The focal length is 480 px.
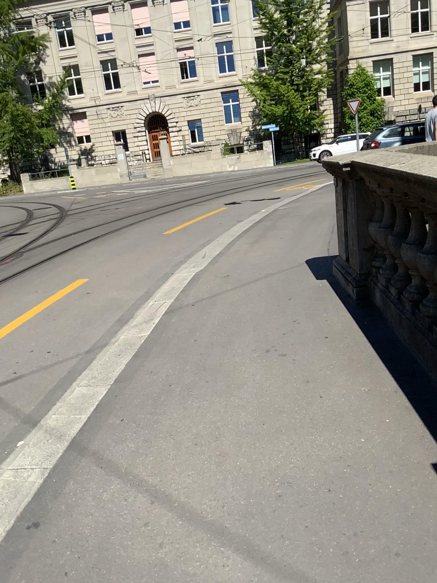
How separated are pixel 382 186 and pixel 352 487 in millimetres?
1814

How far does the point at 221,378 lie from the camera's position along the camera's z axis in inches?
113

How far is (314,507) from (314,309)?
2092mm

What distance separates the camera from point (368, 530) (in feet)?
5.42

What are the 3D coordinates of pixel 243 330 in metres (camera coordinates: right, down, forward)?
(0.17, 0.29, 3.51)

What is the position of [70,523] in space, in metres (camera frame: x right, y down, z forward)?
(-0.59, 0.92, 1.91)

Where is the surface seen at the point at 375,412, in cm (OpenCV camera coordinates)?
(74, 58, 231)

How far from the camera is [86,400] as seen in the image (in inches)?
111

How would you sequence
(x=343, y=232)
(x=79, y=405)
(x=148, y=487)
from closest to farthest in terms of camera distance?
(x=148, y=487), (x=79, y=405), (x=343, y=232)

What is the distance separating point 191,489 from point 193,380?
0.95 meters

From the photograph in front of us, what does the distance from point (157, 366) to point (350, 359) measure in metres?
1.21

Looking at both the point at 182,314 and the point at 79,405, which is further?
the point at 182,314

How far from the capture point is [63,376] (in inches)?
136

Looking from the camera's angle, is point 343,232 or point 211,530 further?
point 343,232

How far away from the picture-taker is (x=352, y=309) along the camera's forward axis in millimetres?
3670

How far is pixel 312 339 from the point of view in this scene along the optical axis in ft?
10.6

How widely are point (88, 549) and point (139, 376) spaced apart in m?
1.33

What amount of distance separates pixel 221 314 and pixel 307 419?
163cm

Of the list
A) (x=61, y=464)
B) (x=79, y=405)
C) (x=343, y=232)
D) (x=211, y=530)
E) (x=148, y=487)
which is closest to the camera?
(x=211, y=530)

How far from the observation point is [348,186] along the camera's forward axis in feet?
11.8

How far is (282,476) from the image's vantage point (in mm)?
1981

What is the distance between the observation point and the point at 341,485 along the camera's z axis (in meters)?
1.88
